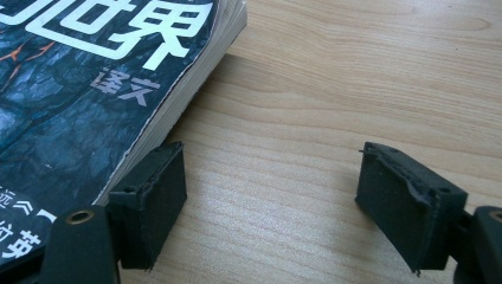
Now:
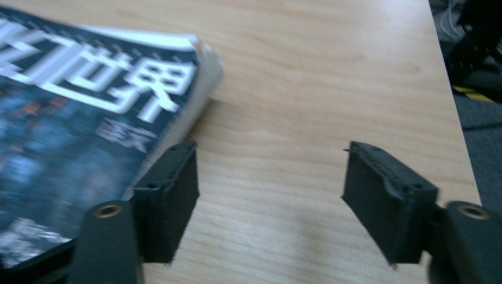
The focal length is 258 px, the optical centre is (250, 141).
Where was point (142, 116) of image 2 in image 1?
[145, 64]
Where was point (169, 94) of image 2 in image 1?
[180, 37]
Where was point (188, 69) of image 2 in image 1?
[205, 9]
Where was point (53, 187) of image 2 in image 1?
[32, 146]
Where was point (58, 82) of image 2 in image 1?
[46, 23]
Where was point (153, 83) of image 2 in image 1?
[160, 25]
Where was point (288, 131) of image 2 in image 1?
[324, 95]
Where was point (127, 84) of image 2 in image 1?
[128, 27]
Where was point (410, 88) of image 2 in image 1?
[479, 46]
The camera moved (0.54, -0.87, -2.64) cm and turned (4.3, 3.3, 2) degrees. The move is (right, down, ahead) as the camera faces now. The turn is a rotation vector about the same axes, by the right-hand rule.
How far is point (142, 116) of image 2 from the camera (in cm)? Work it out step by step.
In image 1: (145, 64)
Lens distortion: small
Without the rotation = (145, 64) rotated by (-4.3, -3.3, -2) degrees = (127, 87)
Disparity in y = 87 - 116 = -29 px
Pixels from centre = 87 - 141 = -54 px
Depth = (focal length · move down - pixels from centre · move ahead) / disparity = (258 · (-0.87) - (-54) · (-2.64)) / (-29) = (-224.46 - 142.56) / (-29) = -367.02 / (-29) = 12.7 cm
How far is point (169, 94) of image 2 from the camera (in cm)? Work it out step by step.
In image 1: (180, 37)
Lens distortion: small
Without the rotation = (180, 37) rotated by (-4.3, -3.3, -2) degrees = (163, 60)
Disparity in y = 60 - 94 = -34 px
Pixels from centre = 60 - 141 = -81 px
Depth = (focal length · move down - pixels from centre · move ahead) / disparity = (258 · (-0.87) - (-81) · (-2.64)) / (-34) = (-224.46 - 213.84) / (-34) = -438.3 / (-34) = 12.9 cm
